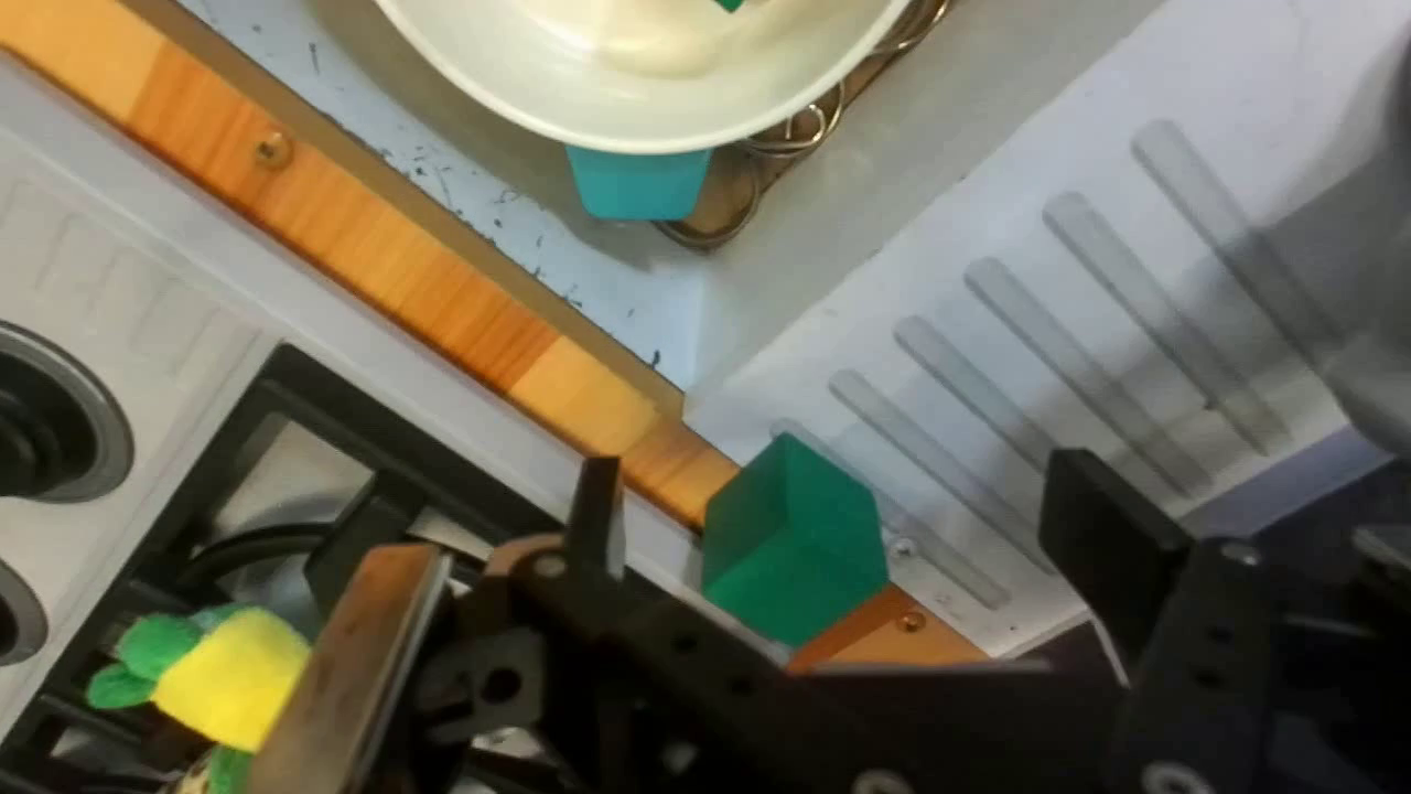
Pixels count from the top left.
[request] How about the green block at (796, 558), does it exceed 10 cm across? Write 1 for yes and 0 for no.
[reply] 0
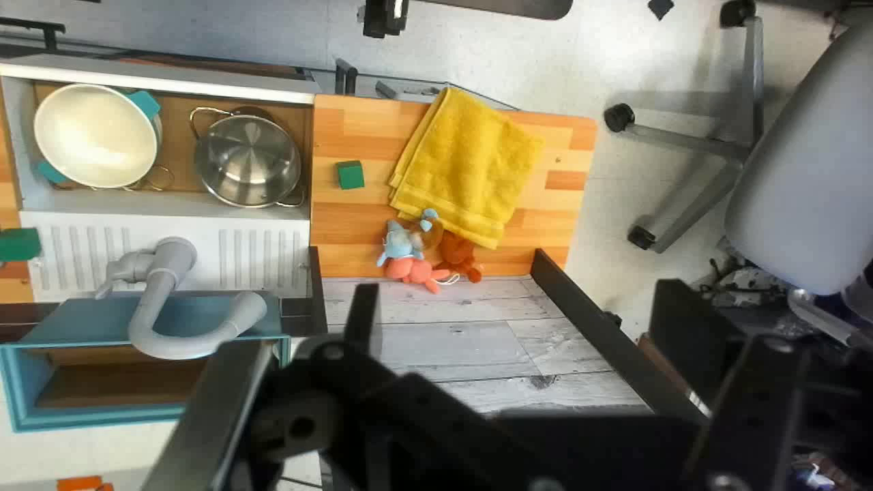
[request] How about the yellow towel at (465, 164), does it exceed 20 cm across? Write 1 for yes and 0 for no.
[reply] 0
